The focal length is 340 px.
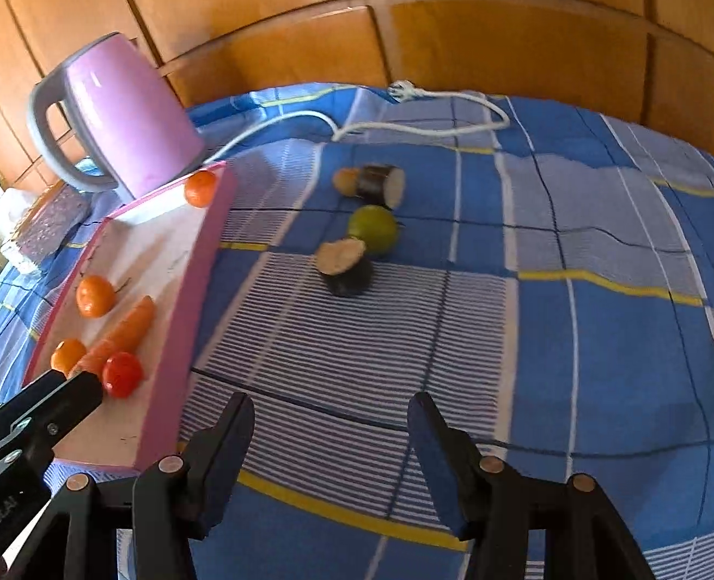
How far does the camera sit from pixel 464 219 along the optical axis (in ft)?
0.763

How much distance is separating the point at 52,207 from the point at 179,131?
0.300m

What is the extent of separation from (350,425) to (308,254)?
12.8cm

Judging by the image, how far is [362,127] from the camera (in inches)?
11.53

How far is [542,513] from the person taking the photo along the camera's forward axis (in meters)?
0.059

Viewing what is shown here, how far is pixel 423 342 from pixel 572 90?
429 millimetres

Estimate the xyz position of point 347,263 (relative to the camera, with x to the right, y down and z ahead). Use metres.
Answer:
(-0.005, -0.015, 0.190)

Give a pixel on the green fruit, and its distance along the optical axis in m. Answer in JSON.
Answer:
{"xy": [373, 228], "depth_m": 0.208}

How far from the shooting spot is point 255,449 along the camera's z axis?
0.148 metres

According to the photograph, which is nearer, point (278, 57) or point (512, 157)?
point (512, 157)

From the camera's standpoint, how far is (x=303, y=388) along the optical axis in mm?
167

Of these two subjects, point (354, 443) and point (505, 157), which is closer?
point (354, 443)

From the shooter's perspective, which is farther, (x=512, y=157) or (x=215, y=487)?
(x=512, y=157)

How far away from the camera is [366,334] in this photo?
7.24 inches

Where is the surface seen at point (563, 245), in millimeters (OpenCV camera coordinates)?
(144, -32, 199)

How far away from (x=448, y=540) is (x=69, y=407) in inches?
6.72

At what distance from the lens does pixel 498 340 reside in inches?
6.55

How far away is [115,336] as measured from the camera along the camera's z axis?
0.186 m
